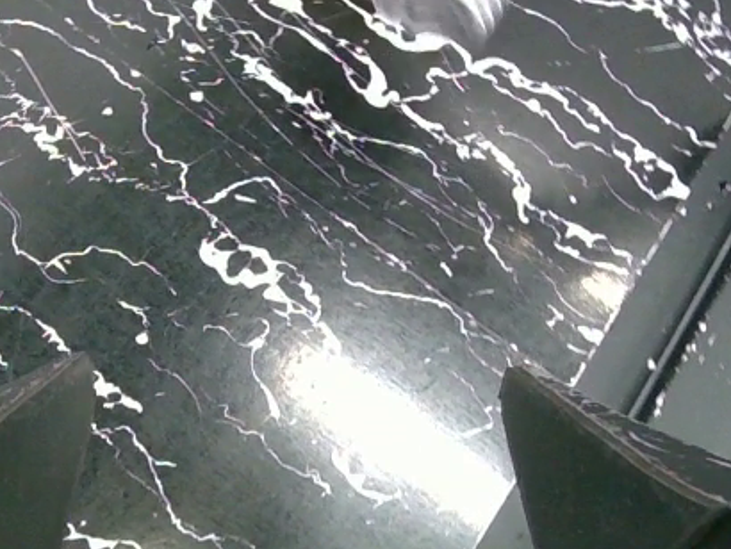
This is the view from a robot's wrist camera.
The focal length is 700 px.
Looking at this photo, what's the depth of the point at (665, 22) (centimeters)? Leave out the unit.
44.3
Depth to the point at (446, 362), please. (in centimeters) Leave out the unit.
36.9
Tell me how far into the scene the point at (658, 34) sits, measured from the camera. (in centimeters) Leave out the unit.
44.0
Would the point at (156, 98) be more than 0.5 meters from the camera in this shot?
No.
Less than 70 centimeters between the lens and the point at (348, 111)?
Yes.
